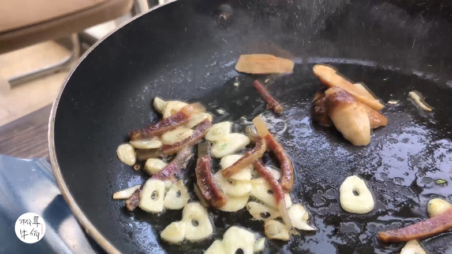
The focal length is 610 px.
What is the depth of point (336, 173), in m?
0.314
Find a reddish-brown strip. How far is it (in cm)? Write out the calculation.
Location: (167, 123)
Edge pixels: (130, 139), (203, 107)
Size in the image = √((203 - 130)² + (139 - 107)²) = 80 px
Real size ≈ 4.4 cm
Distance from the camera = focal length × real size / size in the image = 610 × 4.4 / 80 = 33.5 cm
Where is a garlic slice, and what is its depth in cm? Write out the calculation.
Location: (196, 221)
Edge pixels: (191, 202), (201, 239)
Size in the image = √((201 - 191)² + (239 - 202)²) = 38 px
Real size ≈ 1.8 cm
Distance from the camera = focal length × real size / size in the image = 610 × 1.8 / 38 = 28.9 cm
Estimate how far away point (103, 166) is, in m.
0.317
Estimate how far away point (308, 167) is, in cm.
31.7
